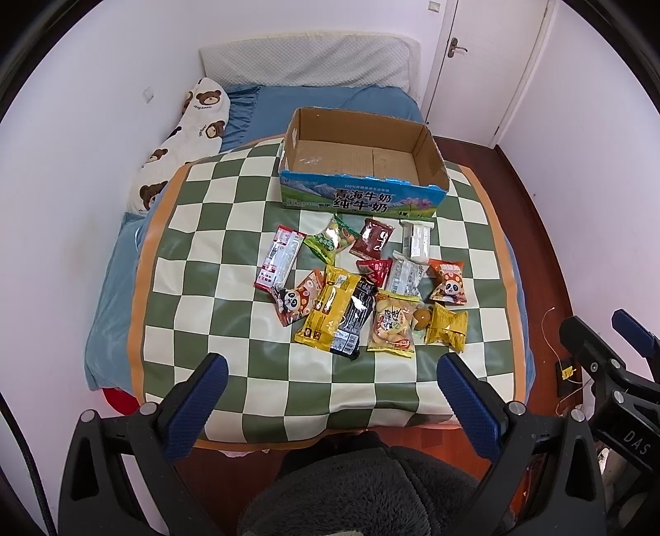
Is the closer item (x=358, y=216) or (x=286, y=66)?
(x=358, y=216)

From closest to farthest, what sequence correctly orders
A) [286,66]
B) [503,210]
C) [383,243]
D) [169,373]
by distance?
[169,373]
[383,243]
[286,66]
[503,210]

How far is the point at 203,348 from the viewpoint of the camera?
41.0 cm

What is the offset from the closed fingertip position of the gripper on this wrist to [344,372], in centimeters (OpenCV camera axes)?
(2.2, 13.0, 29.2)

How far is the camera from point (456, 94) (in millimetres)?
1412

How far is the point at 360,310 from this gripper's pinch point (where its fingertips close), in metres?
0.335

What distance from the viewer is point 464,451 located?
92.3cm

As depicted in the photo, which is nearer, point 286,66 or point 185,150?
point 185,150

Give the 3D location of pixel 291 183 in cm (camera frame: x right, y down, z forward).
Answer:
(-7.6, -17.4, 44.1)

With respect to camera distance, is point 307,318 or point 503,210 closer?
point 307,318

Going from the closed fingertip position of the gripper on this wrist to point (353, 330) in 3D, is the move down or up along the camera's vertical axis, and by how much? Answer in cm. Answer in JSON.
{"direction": "down", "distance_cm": 5.9}

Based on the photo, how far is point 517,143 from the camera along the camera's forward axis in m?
1.529

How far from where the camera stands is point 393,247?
1.668 ft

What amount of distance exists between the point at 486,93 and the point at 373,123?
1.789 metres

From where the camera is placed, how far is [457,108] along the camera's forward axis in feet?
5.035

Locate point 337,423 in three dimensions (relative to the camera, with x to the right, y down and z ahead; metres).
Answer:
(0.009, 0.259, 0.402)

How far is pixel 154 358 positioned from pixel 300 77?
1.778 metres

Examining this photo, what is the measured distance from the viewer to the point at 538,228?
4.912 feet

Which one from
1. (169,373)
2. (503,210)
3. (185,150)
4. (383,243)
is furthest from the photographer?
(503,210)

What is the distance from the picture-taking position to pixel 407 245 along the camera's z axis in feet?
1.667

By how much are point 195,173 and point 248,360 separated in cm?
47.5

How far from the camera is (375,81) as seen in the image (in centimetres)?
134.3

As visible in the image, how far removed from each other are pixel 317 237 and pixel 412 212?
20.7 cm

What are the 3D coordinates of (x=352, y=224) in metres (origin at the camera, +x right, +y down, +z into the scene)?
(0.041, -0.109, 0.514)

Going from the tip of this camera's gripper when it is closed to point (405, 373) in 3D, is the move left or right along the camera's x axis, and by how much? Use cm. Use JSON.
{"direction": "right", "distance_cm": 13.0}

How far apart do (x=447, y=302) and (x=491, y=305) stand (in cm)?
11.5

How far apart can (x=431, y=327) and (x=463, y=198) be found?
1.223 ft
